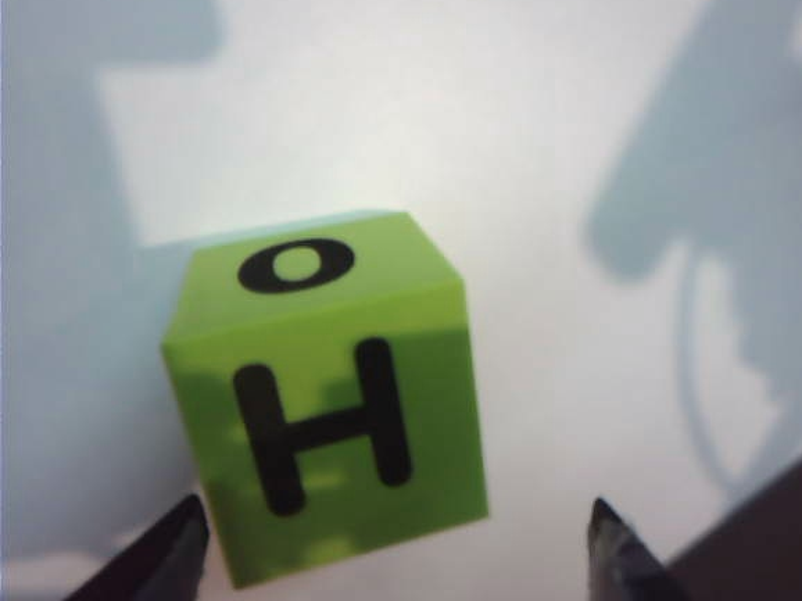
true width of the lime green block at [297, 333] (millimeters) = 50
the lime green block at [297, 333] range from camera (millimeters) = 105
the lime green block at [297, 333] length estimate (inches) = 2.8
